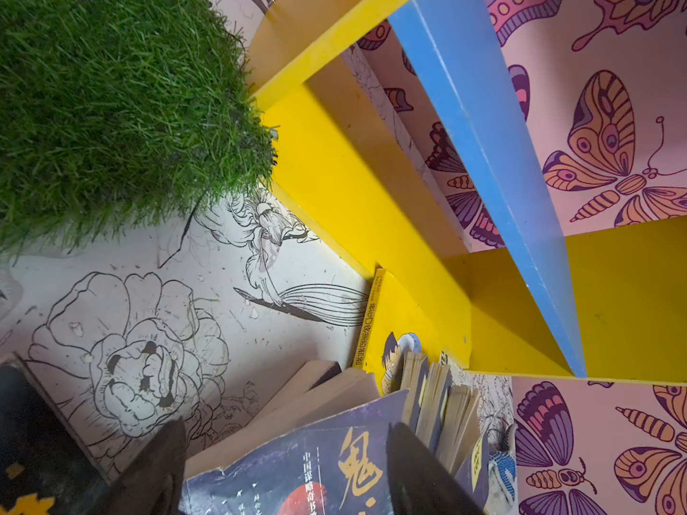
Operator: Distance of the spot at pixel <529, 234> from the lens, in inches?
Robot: 11.4 in
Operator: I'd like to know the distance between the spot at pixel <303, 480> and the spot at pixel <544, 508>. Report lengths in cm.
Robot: 71.5 cm
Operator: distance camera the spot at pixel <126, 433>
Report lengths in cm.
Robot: 14.3 cm
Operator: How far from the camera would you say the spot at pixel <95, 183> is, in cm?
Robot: 12.4 cm
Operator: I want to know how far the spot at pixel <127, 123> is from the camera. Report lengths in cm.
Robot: 13.6 cm
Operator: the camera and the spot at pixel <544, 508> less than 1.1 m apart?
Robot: Yes
